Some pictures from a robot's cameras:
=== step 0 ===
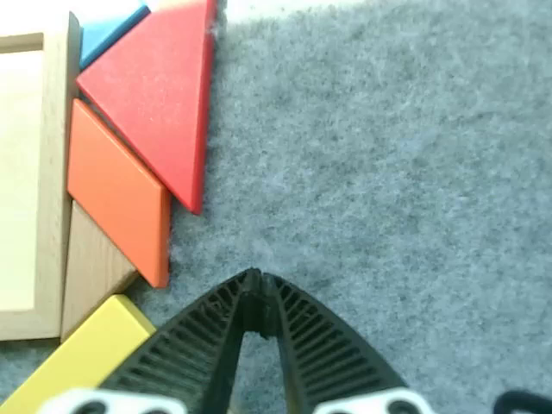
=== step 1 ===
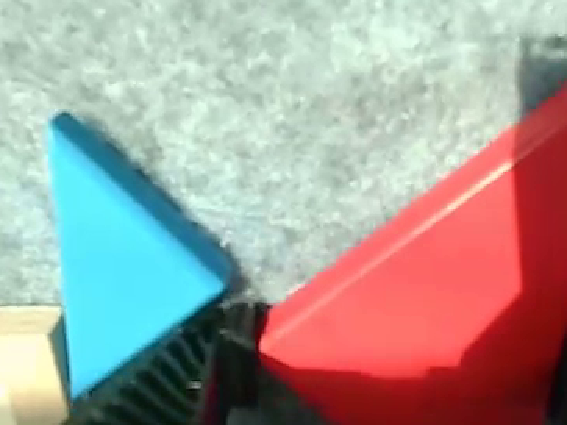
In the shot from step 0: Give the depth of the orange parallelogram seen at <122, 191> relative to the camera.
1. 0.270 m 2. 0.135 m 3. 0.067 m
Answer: 2. 0.135 m
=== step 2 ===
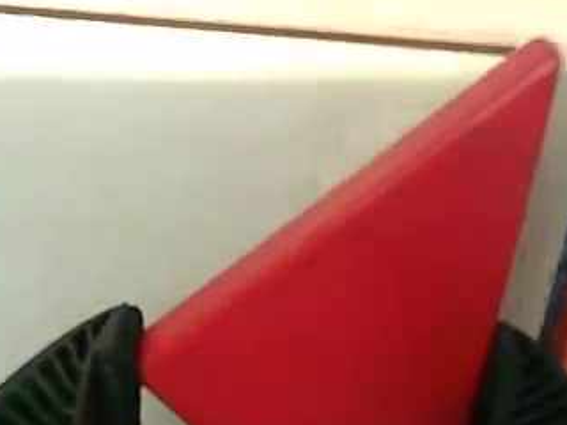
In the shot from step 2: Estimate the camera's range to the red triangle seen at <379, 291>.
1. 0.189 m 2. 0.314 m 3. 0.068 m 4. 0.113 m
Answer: 4. 0.113 m
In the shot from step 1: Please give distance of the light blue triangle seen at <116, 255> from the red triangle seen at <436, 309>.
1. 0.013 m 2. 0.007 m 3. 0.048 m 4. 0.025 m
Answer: 3. 0.048 m
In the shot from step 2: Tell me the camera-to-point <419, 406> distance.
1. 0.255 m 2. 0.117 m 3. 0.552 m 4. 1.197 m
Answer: 2. 0.117 m
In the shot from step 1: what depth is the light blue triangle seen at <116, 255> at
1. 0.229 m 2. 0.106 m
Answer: 2. 0.106 m
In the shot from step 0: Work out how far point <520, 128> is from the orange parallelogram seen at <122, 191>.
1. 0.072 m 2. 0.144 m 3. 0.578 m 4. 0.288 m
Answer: 2. 0.144 m
